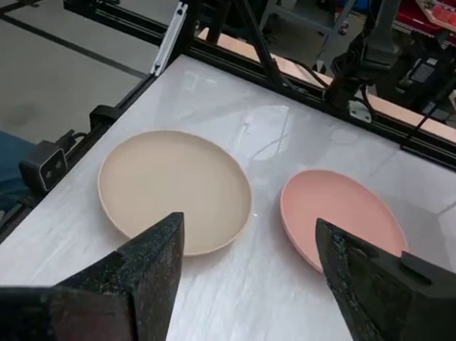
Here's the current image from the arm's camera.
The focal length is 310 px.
Tell me how much farther the gripper must advance to line up with the dusty-pink plate near column 324, row 195. About 13.5 inches
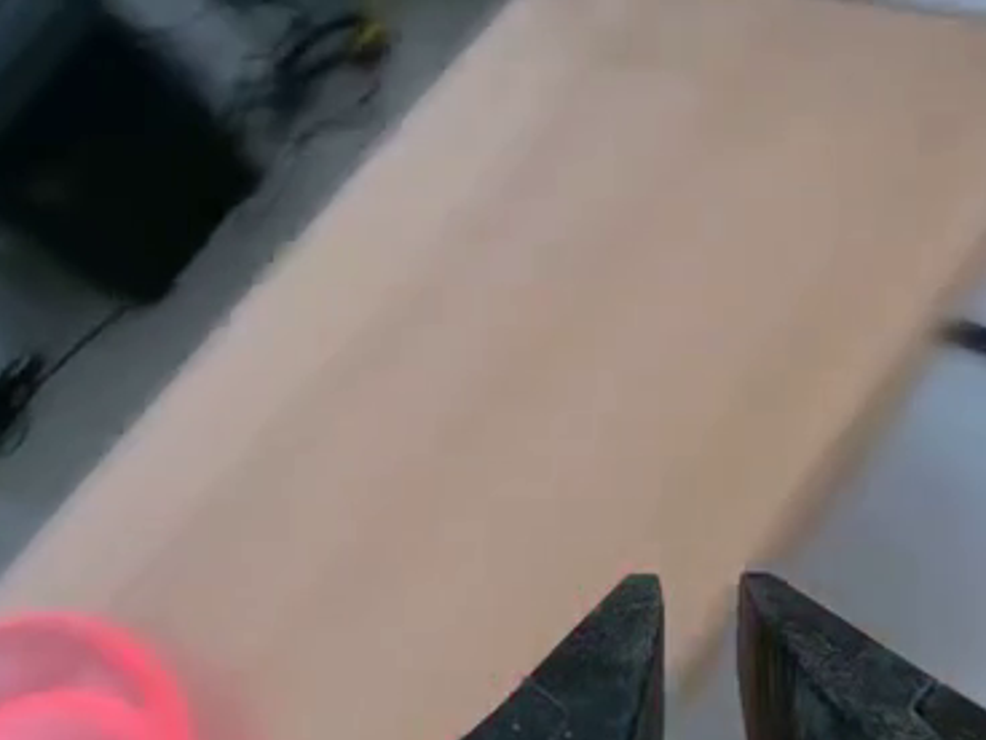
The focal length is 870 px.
Tell me how much farther the gripper must advance to line up with the translucent pink plate near column 41, row 706. About 3.6 inches
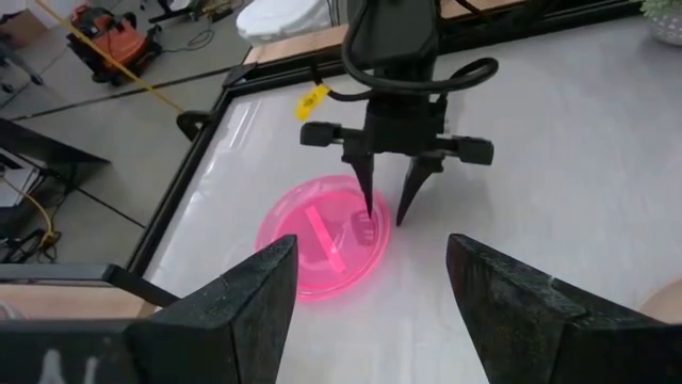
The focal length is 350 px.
Tell me how much farther the gripper must advance to line up with the translucent pink plate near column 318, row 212. About 11.1 inches
